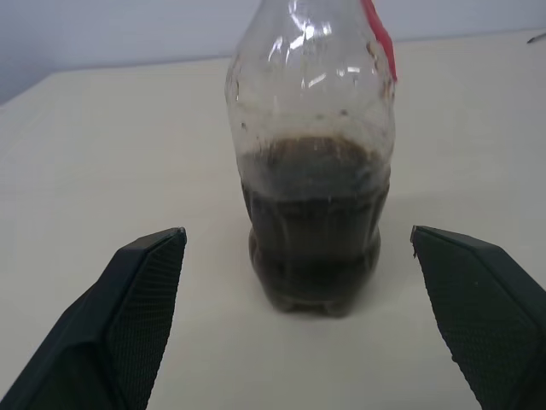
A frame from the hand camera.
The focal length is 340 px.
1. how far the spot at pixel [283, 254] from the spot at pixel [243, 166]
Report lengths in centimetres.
That's roughly 4.4 centimetres.
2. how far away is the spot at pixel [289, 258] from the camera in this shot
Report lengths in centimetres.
About 15.6 centimetres from the camera.
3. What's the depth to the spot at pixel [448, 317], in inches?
Its depth is about 3.2 inches.
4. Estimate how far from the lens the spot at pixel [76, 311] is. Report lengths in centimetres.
It's about 6.1 centimetres away.
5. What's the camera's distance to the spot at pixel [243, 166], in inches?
Somewhere near 5.9 inches.
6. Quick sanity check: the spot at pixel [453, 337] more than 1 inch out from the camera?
yep
